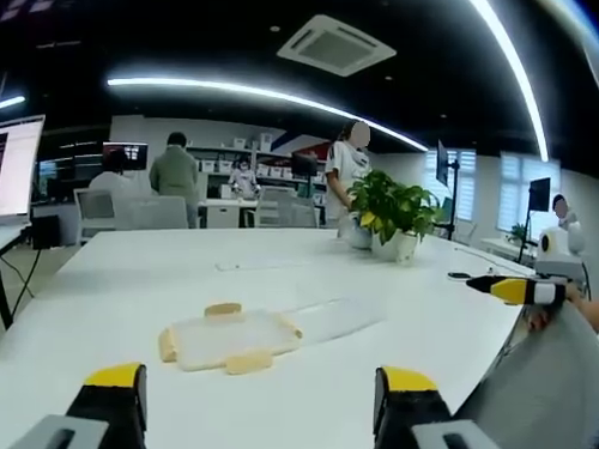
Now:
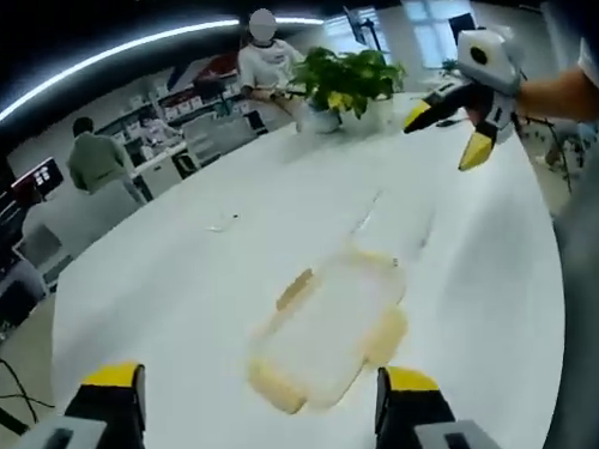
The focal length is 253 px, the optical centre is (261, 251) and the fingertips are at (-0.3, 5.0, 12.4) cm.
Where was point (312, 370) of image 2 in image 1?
[193, 351]
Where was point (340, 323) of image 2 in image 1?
[231, 342]
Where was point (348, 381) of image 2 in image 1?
[206, 367]
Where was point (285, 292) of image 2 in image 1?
[212, 306]
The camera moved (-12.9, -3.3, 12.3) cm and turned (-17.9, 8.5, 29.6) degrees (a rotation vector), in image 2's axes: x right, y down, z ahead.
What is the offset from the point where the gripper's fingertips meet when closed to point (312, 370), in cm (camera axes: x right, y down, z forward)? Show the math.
Match in image 1: (193, 351)
Lens distortion: significant, but it mostly cancels in the depth
Without the rotation = (193, 351) rotated by (17.9, -8.5, -29.6) degrees = (197, 300)
Shift in x = 197 - 312 = -115 px
Pixels from centre = 197 - 261 = -64 px
Depth = (focal length * move right - pixels from centre * move ahead) / shift = (253 * (-12.9) - (-64) * 12.3) / (-115) = (-3263.7 - (-787.2)) / (-115) = -2476.5 / (-115) = 21.5 cm
Right of the camera ~ 4.7 cm
Down from the camera ~ 11.2 cm
From the fingertips = (right, down, depth) - fingertips = (4.7, 11.2, 21.5) - (-0.3, 5.0, 12.4) = (5.0, 6.2, 9.1) cm
Would closing now pinch that exact spot? no
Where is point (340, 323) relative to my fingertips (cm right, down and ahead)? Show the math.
Match in image 1: (231, 342)
Lens distortion: small
Without the rotation = (231, 342) rotated by (17.9, -8.5, -29.6) degrees = (224, 275)
Shift in x = 224 - 340 = -116 px
Pixels from centre = 224 - 261 = -37 px
Depth = (focal length * move right - pixels from centre * move ahead) / shift = (253 * (-12.9) - (-37) * 12.3) / (-116) = (-3263.7 - (-455.1)) / (-116) = -2808.6 / (-116) = 24.2 cm
Right of the camera ~ 8.1 cm
Down from the camera ~ 7.4 cm
From the fingertips = (right, down, depth) - fingertips = (8.1, 7.4, 24.2) - (-0.3, 5.0, 12.4) = (8.4, 2.4, 11.8) cm
Would closing now pinch that exact spot? no
